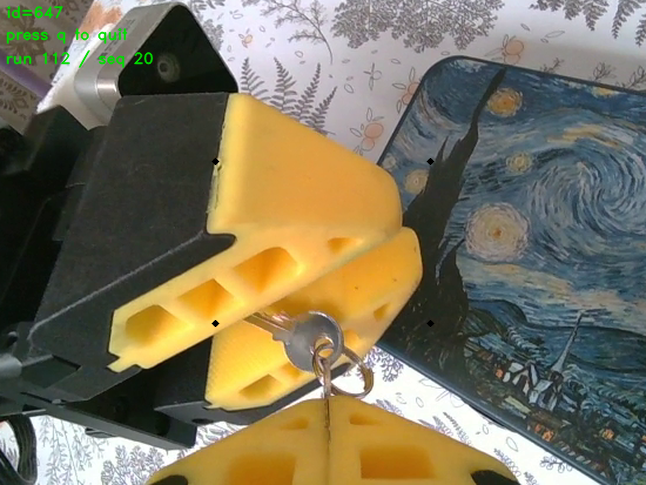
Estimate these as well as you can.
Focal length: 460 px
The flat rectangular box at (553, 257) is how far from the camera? 16 centimeters.
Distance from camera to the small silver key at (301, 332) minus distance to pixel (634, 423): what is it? -3 centimeters.
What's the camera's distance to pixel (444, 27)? 30 centimeters.
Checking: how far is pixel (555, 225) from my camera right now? 17 centimeters.
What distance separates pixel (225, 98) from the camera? 9 centimeters.
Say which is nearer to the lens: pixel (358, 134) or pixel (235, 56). Pixel (358, 134).
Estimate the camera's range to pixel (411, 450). 7 centimeters.
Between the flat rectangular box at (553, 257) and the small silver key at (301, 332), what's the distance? 11 centimeters.
